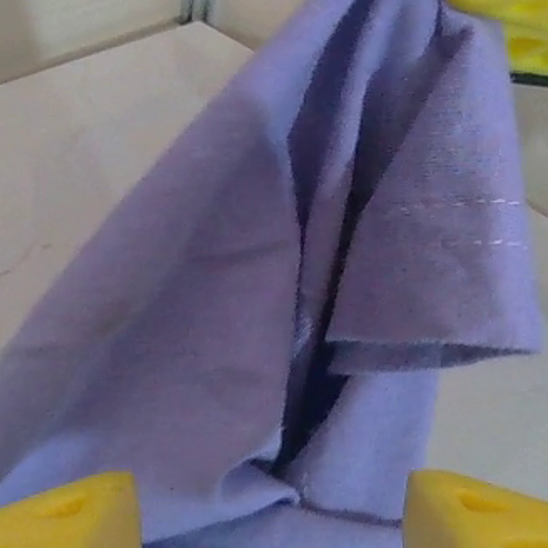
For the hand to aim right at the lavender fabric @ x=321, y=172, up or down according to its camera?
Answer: I'd say up.
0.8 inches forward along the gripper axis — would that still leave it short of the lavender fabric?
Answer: Yes
